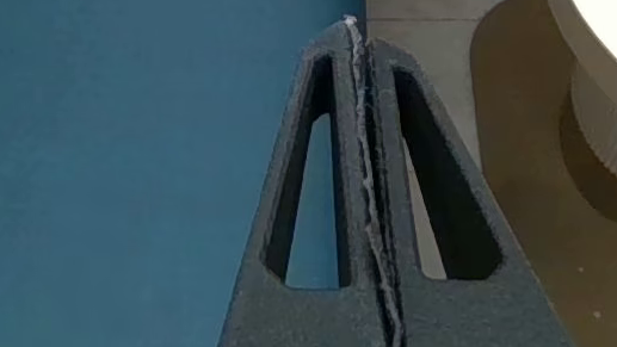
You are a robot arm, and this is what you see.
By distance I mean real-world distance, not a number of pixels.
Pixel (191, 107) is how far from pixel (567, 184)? 71.1 centimetres.
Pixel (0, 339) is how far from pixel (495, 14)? 111.2 centimetres.
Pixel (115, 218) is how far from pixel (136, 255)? 4.1 centimetres.
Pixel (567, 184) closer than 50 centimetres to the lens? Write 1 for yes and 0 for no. 0
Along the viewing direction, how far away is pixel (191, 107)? 70.6 centimetres.
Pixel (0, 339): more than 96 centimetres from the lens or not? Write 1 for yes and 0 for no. 0
